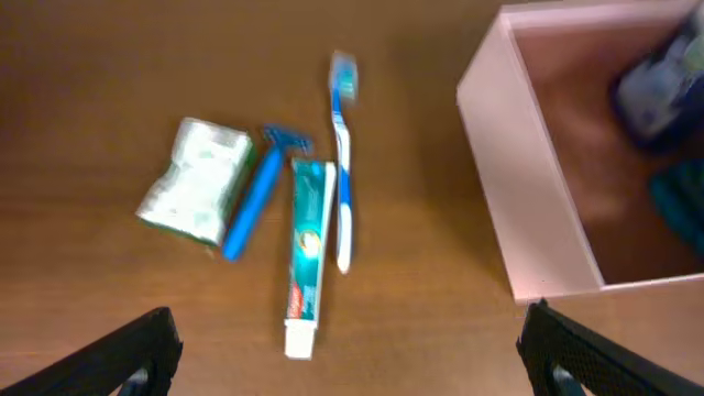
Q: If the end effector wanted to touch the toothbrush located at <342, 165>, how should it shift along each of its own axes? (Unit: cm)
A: Using the gripper's own axes, the move from the fingertips to the toothbrush located at <342, 165> is 0.8 cm left, 3.1 cm down and 20.0 cm forward.
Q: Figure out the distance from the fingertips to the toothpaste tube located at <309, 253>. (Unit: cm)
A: That's about 16.2 cm.
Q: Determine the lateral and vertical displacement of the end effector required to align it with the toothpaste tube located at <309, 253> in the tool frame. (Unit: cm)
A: Move the gripper 3.1 cm left and 7.5 cm down.
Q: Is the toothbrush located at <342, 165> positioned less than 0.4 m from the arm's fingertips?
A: Yes.
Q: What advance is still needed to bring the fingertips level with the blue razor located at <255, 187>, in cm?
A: 17.8 cm in the pointing direction.
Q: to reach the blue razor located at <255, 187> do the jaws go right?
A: No.
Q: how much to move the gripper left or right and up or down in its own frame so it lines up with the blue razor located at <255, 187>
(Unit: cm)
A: The sideways and vertical offset from the gripper's axis to the blue razor located at <255, 187> is 7.4 cm left and 4.1 cm down.
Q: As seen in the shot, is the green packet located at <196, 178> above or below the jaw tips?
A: The green packet located at <196, 178> appears above the jaw tips in the shot.
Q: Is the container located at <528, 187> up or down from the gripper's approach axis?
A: For pointing at the container located at <528, 187>, the required vertical shift in the tool frame is down.
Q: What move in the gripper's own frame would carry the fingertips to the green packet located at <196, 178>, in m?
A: In gripper coordinates, the offset from the fingertips to the green packet located at <196, 178> is 0.111 m left, 0.026 m down and 0.162 m forward.
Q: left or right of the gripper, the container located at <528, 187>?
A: Right, I think.
